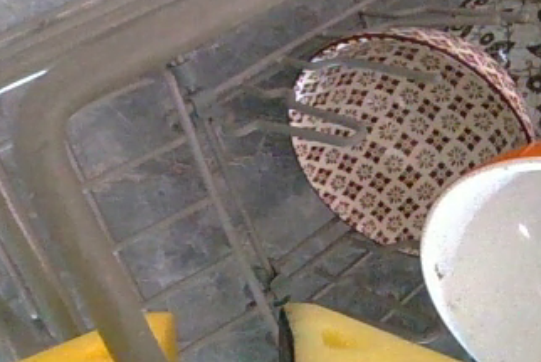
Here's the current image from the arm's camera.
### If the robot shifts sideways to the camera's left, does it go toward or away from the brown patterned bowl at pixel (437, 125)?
Away from.

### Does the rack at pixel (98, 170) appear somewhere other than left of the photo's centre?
No.

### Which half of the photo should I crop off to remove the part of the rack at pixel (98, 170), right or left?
Left.

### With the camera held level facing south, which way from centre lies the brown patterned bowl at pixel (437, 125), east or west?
West.

